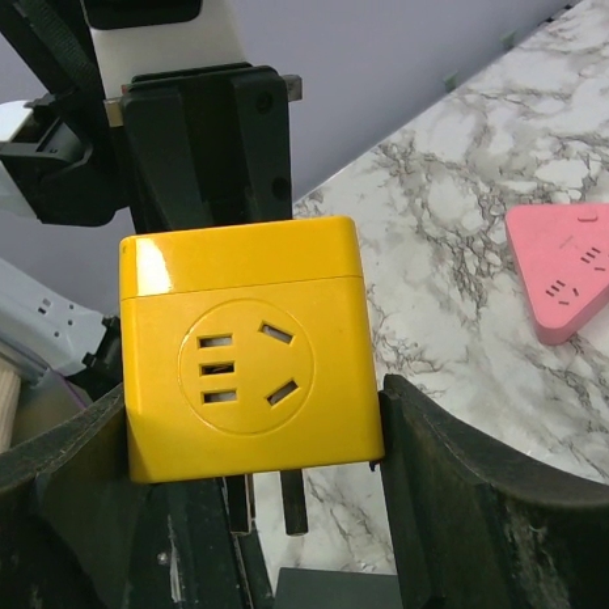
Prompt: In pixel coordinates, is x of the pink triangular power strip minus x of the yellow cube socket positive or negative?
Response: positive

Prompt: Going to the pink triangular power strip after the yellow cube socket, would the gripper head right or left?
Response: right

